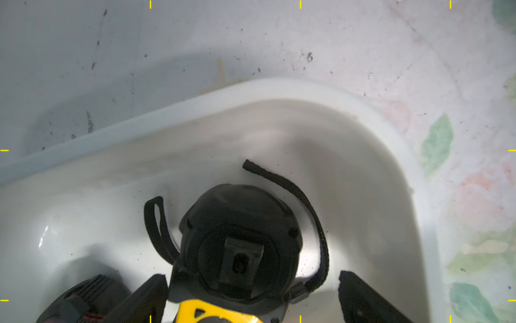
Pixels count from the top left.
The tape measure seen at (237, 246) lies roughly 0.024 meters from the fingertips.
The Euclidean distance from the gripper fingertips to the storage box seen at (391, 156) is 0.080 meters.
